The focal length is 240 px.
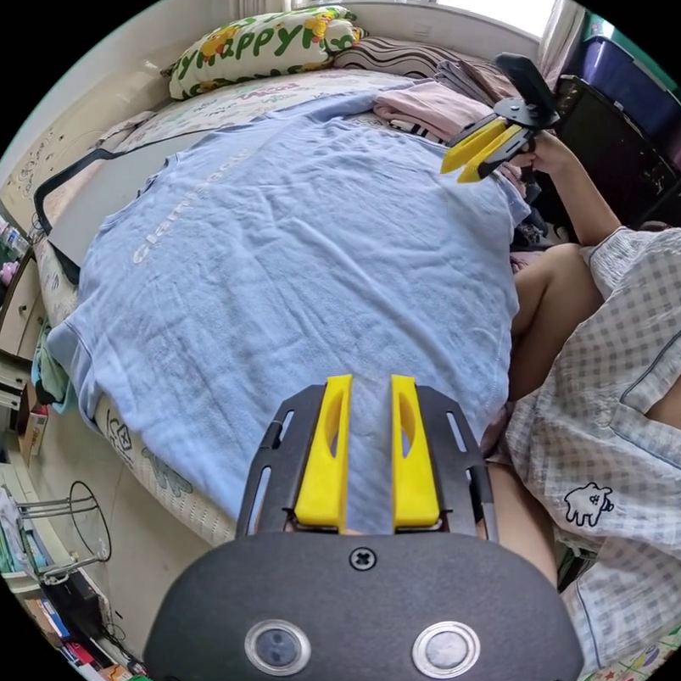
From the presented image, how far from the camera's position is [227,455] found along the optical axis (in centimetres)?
17.0

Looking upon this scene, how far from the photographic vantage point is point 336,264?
223 mm

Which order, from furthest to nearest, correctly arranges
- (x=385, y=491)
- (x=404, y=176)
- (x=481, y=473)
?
(x=404, y=176)
(x=385, y=491)
(x=481, y=473)

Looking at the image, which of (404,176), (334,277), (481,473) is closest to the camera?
(481,473)

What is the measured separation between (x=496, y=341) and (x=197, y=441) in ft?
0.954

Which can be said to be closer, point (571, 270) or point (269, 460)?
point (269, 460)

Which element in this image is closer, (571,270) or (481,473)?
(481,473)

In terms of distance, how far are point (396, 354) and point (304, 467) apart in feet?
0.438

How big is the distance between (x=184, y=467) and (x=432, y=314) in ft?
0.831

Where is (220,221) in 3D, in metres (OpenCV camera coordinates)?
(-0.151, -0.149, 0.260)

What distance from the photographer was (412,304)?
0.205 metres

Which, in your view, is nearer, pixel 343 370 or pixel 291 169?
pixel 343 370

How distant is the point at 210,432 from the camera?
178 millimetres

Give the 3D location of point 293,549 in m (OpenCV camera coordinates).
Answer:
(-0.013, 0.048, 0.042)

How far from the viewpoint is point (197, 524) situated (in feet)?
0.531

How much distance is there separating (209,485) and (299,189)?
32.8cm

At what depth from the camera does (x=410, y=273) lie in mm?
217

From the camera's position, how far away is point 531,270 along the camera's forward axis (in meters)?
0.364

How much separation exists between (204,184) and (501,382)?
0.476 m

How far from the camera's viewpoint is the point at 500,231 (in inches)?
9.88

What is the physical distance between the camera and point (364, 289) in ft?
0.694

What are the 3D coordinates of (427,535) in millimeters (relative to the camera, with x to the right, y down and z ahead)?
(20, 46, 42)

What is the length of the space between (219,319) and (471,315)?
0.775 feet
